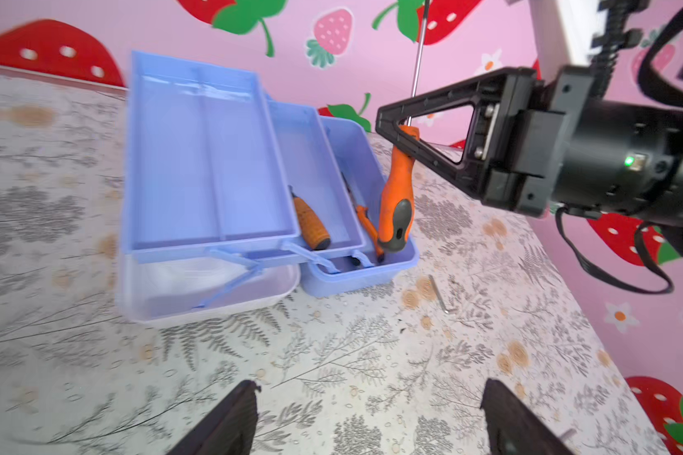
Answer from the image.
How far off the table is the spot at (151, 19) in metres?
0.090 m

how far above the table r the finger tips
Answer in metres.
0.250 m

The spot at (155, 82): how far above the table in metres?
0.113 m

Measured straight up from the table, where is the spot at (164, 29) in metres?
0.082 m

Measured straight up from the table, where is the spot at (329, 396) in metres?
0.000 m

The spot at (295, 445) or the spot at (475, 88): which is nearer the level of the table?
the spot at (295, 445)

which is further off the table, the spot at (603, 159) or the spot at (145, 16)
the spot at (603, 159)

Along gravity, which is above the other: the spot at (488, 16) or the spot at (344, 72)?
the spot at (488, 16)

